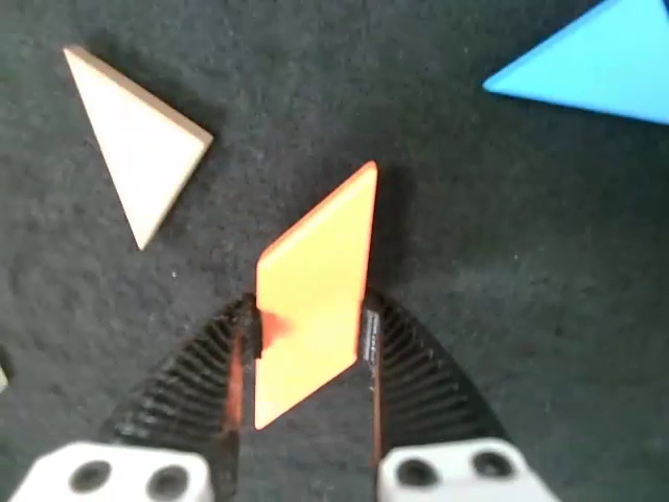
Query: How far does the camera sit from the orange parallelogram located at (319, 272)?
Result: about 12 centimeters
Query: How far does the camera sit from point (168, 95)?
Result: about 12 centimeters
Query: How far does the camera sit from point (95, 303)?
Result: about 15 centimeters
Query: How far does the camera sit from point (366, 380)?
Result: about 15 centimeters
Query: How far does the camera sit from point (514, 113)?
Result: about 11 centimeters
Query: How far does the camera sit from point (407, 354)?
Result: about 10 centimeters
